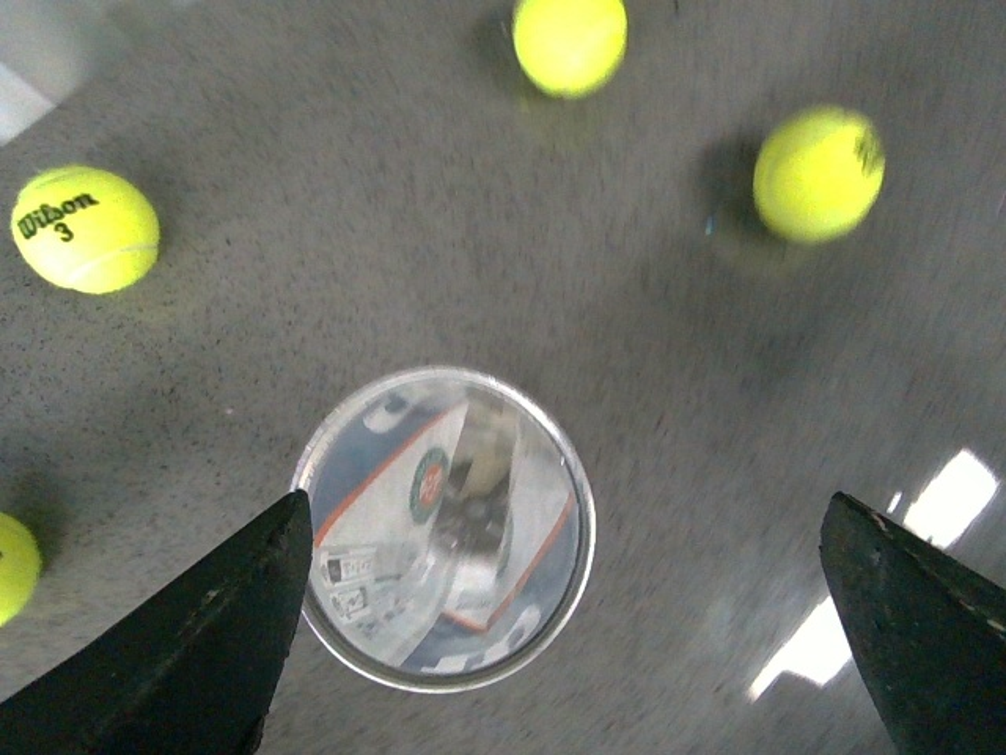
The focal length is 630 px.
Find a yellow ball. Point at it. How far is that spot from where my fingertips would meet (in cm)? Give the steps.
Where the fingertips would meet: at (557, 519), depth ≈ 10.2 cm
Yellow ball: at (85, 228), depth ≈ 32.4 cm
Ahead = object depth − fingertip depth = 32.4 − 10.2 = 22.2 cm
Right of the fingertips ≈ -22.6 cm
Down from the fingertips ≈ -10.4 cm
Total distance = √(ahead² + right² + down²) = √(22.2² + (-22.6)² + (-10.4)²) = 33.3 cm
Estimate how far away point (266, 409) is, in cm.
36.4
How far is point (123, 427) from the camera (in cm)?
36.0
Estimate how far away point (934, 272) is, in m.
0.390
